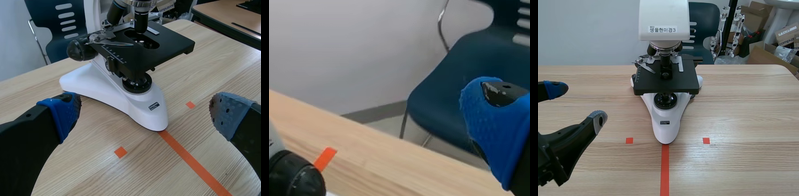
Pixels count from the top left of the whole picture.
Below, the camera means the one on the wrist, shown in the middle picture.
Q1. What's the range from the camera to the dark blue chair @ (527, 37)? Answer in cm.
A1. Approximately 117.1 centimetres.

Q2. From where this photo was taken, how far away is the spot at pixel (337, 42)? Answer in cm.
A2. Maybe 123.6 centimetres.

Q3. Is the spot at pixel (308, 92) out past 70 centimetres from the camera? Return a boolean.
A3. true

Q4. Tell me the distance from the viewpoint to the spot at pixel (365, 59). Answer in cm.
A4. It's about 132.8 centimetres away.

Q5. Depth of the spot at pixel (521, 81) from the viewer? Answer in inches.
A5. It's about 41.8 inches away.

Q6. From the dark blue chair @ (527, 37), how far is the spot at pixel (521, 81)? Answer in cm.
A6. Just about 19.2 centimetres.

